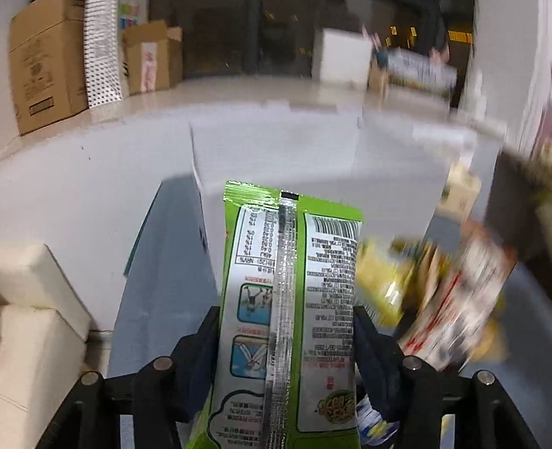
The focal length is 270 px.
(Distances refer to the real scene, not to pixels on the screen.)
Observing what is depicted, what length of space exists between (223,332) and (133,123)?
44.1 centimetres

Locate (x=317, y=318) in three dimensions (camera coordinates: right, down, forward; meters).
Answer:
(0.016, 0.037, 0.097)

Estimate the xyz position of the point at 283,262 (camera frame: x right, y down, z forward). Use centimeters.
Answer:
(0.3, 1.5, 10.5)

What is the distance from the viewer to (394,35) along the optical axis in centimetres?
79.9

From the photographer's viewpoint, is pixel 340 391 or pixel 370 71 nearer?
pixel 340 391

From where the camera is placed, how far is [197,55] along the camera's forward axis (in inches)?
30.96

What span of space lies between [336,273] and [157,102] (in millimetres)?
535

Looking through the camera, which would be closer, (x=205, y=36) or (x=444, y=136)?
(x=444, y=136)

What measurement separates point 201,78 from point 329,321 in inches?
37.19

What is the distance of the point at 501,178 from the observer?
1.904 ft

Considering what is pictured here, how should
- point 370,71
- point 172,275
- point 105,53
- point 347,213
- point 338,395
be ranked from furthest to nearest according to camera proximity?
point 370,71 > point 105,53 > point 172,275 > point 347,213 > point 338,395

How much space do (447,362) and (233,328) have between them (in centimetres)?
17.5

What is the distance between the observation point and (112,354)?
191 mm

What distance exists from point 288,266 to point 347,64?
32.54 inches

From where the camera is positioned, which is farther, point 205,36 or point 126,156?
point 205,36

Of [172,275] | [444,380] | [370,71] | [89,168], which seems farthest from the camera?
[370,71]

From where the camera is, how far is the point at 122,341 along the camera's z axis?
20.2 cm

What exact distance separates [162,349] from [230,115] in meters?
0.37

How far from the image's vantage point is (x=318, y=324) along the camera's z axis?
3.80 inches

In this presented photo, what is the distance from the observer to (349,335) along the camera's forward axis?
3.78 inches

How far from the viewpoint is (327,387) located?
0.278 ft

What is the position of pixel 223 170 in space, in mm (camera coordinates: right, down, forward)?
(-81, -83, 398)

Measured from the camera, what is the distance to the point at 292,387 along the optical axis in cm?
8.3
